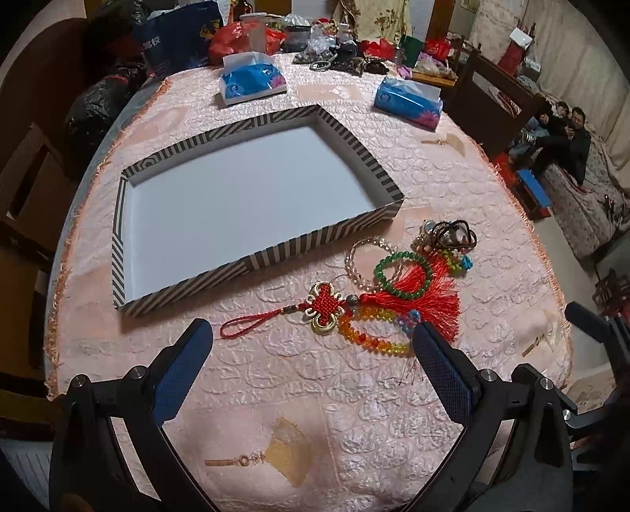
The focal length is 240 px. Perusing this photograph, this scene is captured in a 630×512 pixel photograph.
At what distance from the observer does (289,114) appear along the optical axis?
1.094 feet

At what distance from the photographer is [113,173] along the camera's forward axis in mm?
315

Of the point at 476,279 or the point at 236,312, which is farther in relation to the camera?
the point at 476,279

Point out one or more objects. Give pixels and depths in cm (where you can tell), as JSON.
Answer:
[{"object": "brown cord necklace", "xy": [449, 232]}, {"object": "sofa", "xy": [569, 202]}, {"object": "orange-yellow bead bracelet", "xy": [365, 338]}, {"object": "clear bead bracelet", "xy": [349, 259]}, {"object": "striped box lid", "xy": [315, 244], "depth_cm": 24.6}, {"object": "green bead bracelet", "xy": [399, 260]}]

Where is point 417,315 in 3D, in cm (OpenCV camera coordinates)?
(10.5, 5.7, 22.1)

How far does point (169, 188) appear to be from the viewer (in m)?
0.292

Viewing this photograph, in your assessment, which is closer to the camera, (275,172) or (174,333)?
(174,333)

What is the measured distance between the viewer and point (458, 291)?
24.2 cm

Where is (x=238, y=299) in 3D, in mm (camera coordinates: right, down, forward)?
(-72, 41, 230)

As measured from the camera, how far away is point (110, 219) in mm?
270

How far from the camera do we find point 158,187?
29.3 cm

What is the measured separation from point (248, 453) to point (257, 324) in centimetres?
12.9

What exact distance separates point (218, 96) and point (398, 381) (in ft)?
1.991

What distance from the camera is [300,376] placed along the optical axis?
20.0cm

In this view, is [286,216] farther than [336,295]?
Yes

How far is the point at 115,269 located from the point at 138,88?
98.4cm

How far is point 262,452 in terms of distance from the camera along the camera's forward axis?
0.163 m

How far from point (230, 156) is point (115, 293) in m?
0.243
